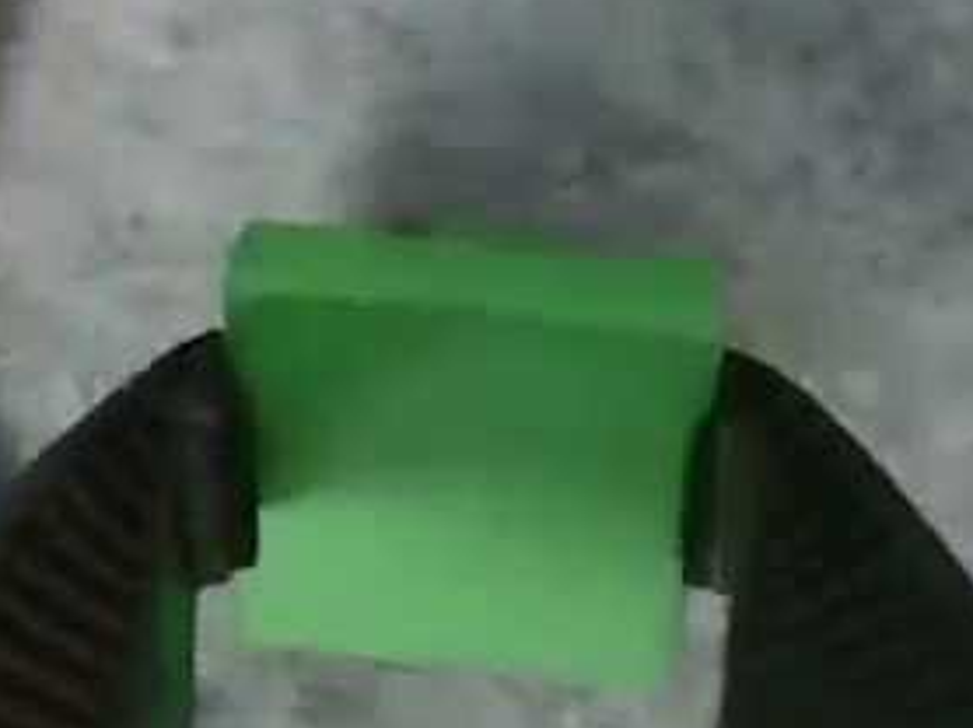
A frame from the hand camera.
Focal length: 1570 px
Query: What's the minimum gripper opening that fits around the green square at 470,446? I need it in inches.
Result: 1.3
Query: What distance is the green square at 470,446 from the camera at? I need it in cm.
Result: 12.1
